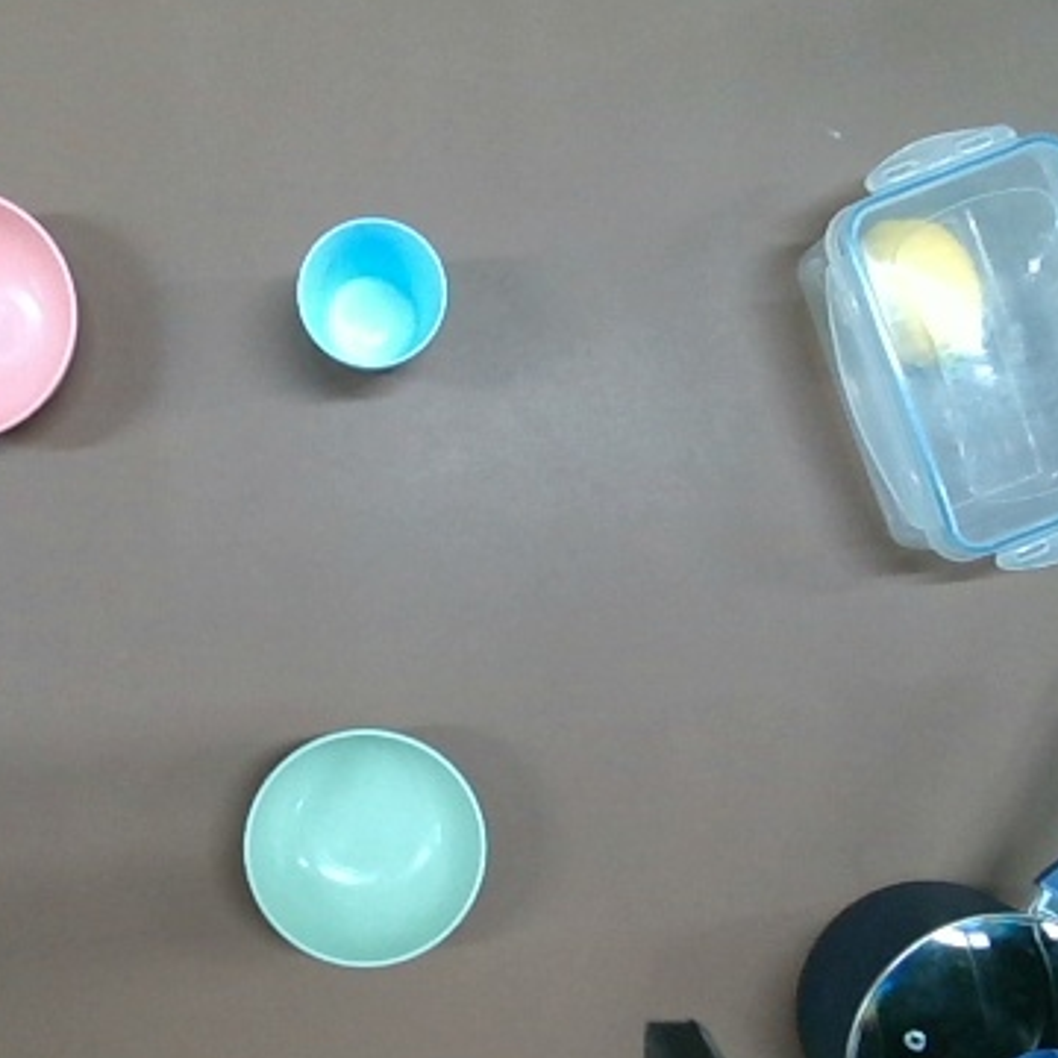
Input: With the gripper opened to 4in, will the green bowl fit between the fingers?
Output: no
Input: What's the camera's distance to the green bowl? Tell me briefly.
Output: It's about 26.7in away.
